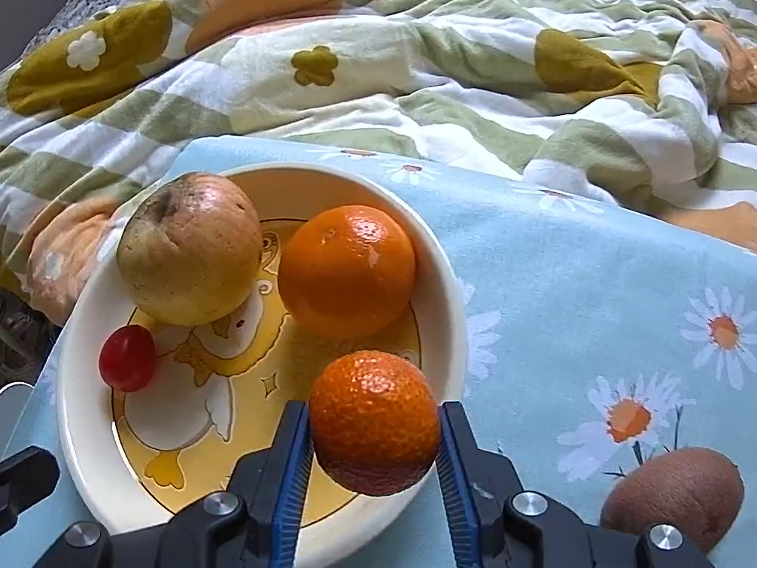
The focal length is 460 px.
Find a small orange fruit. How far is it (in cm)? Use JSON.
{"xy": [375, 423], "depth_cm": 9.7}
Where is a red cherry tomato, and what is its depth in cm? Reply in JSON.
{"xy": [128, 351], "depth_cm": 20.2}
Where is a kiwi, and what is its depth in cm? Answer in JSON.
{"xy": [692, 490], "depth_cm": 12.9}
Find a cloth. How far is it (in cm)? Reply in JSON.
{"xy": [479, 39], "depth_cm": 53.6}
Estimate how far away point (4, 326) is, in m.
0.897
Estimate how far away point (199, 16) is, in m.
0.613
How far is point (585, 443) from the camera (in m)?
0.177
